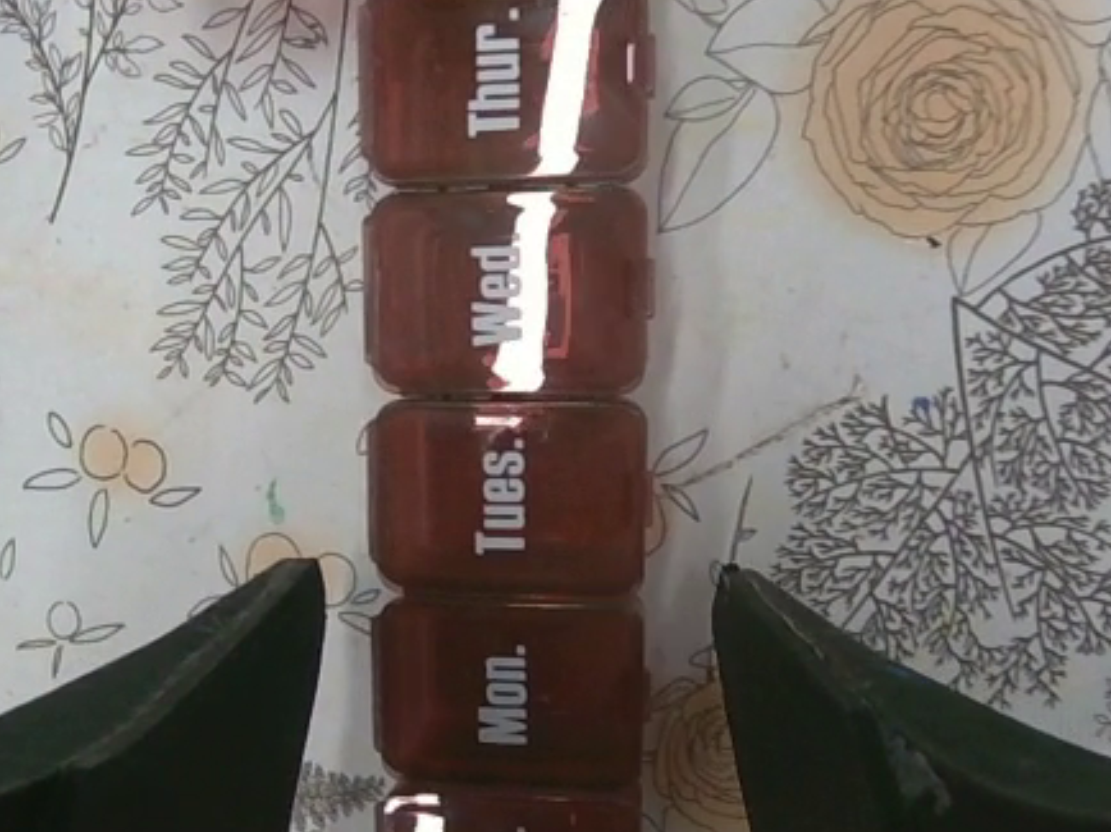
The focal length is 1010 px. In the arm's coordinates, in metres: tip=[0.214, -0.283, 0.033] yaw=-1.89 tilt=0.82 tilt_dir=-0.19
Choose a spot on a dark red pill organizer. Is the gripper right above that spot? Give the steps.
Dark red pill organizer: at (505, 29)
Going straight down, the gripper lands at: (518, 588)
Gap right in the picture ≈ 0.000 m
Gap up in the picture ≈ 0.077 m
Picture right, in the arm's axes = (cos(yaw), sin(yaw)) = (cos(-1.89), sin(-1.89)) = (-0.314, -0.949)
Picture up, in the arm's axes = (-sin(yaw), cos(yaw)) = (0.949, -0.314)
Move = gap right · picture right + gap up · picture up = 0.000 · (-0.314, -0.949) + 0.077 · (0.949, -0.314) = (0.073, -0.024) m
New position = tip + move = (0.214, -0.283) + (0.073, -0.024) = (0.287, -0.307) m
Distance to move = √(0.073² + (-0.024)²) = 0.077 m
Lined up (within 0.02 m)? 0.077 ≥ 0.02, so no
